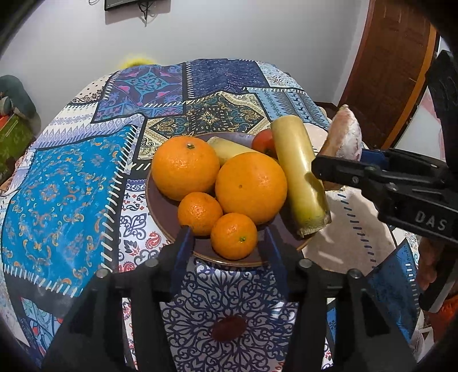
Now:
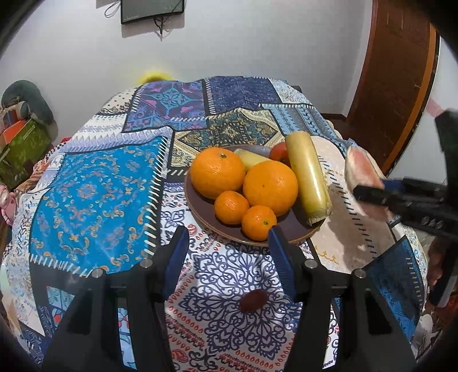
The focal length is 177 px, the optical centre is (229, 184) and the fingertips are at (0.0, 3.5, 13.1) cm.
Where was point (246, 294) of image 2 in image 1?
[220, 319]
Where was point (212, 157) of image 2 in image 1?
[176, 148]
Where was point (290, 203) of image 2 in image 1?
[275, 208]
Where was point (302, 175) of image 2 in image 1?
[293, 171]
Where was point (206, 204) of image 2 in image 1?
[171, 207]
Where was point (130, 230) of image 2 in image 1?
[87, 239]
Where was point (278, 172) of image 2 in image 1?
[260, 168]
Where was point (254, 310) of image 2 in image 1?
[230, 338]
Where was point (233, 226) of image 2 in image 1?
[201, 238]
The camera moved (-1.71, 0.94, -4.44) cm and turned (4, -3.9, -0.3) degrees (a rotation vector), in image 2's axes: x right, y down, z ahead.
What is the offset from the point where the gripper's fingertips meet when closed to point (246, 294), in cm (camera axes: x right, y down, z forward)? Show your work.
Match in image 1: (220, 319)
Lens distortion: too large to triangulate
Estimated depth ≈ 15.1 cm
Right of the camera ≈ 1.7 cm
Down from the camera ≈ 10.9 cm
Offset = (right, down, depth) − fingertips = (1.7, 10.9, 15.1) − (0.0, 3.5, 13.1) = (1.7, 7.4, 2.0) cm
Between the fingers? no
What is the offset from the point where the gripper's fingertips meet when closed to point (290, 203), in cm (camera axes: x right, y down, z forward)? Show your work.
Match in image 1: (275, 208)
Lens distortion: small
Without the rotation = (275, 208) rotated by (-4, 3.9, 0.3) degrees = (289, 222)
Disparity in y = 222 − 203 = 19 px
Pixels from centre = 222 − 184 = 38 px
Depth = (focal length × move down − pixels from centre × move ahead) / disparity = (177 × 0.94 − 38 × (-4.44)) / 19 = (166.38 − (-168.72)) / 19 = 335.1 / 19 = 17.6 cm
Right of the camera ≈ 6.3 cm
Down from the camera ≈ 2.0 cm
Offset = (right, down, depth) − fingertips = (6.3, 2.0, 17.6) − (0.0, 3.5, 13.1) = (6.3, -1.5, 4.5) cm
Between the fingers? no
